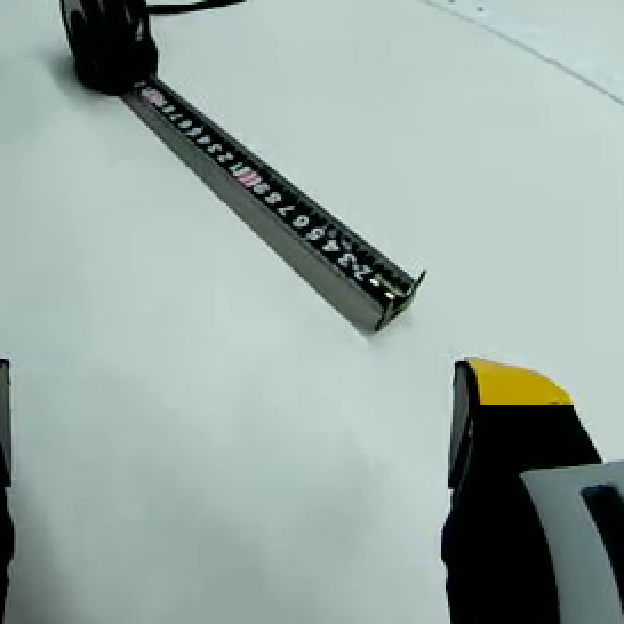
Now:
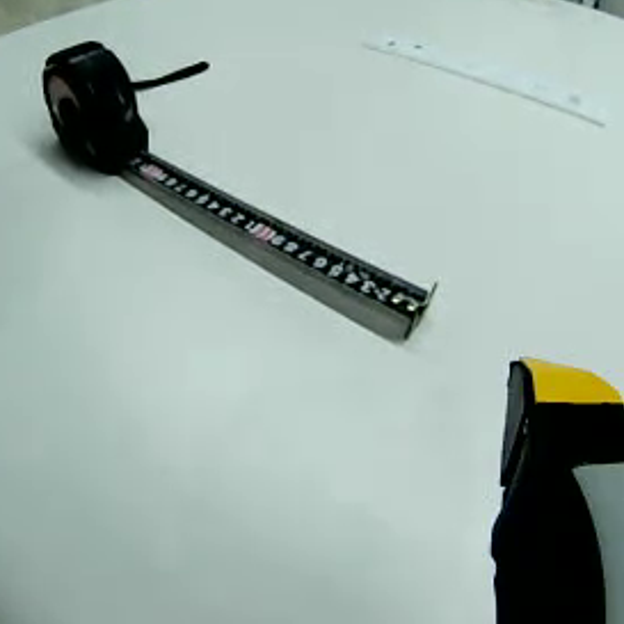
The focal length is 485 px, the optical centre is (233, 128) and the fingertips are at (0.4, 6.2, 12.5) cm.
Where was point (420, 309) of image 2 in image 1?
[400, 299]
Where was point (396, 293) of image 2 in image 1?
[377, 274]
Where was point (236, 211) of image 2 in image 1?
[226, 149]
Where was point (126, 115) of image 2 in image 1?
[136, 35]
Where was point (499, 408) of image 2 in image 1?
[447, 408]
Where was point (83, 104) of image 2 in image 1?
[91, 18]
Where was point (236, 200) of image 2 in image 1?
[229, 136]
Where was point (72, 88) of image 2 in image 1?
[82, 0]
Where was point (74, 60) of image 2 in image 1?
out of view
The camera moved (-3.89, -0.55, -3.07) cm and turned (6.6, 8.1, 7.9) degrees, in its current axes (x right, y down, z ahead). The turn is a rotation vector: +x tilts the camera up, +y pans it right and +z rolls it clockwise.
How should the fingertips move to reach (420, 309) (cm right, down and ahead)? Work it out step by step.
Same point in image 1: (400, 299)
Lens distortion: too large to triangulate
Depth by eye ~ 21.5 cm
Right of the camera ~ 9.2 cm
Down from the camera ~ 8.9 cm
From the fingertips = (right, down, depth) - fingertips = (9.2, 8.9, 21.5) - (0.4, 6.2, 12.5) = (8.8, 2.7, 9.0) cm
If I closed now, would that point be between the fingertips? no
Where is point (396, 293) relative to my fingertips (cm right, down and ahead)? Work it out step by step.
Same point in image 1: (377, 274)
Lens distortion: too large to triangulate
Depth by eye ~ 22.3 cm
Right of the camera ~ 8.1 cm
Down from the camera ~ 8.3 cm
From the fingertips = (right, down, depth) - fingertips = (8.1, 8.3, 22.3) - (0.4, 6.2, 12.5) = (7.7, 2.1, 9.8) cm
If I closed now, would that point be between the fingertips? no
